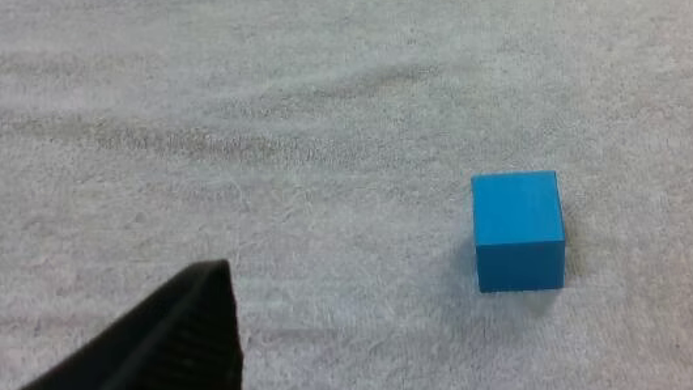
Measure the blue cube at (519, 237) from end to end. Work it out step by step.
Real size ≈ 5.3 cm
Edges: (516, 171), (522, 290)
Size in pixels = √((522 - 516)² + (290 - 171)²) = 119 px
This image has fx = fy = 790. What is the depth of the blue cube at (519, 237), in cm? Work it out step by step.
Distance from the camera = focal length · real size / size in pixels = 790 · 5.3 / 119 = 35.2 cm
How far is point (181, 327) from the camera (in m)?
0.091
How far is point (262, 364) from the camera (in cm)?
34.3
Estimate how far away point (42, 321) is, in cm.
36.9
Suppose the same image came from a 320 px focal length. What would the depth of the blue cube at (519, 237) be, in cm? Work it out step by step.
Distance from the camera = focal length · real size / size in pixels = 320 · 5.3 / 119 = 14.3 cm
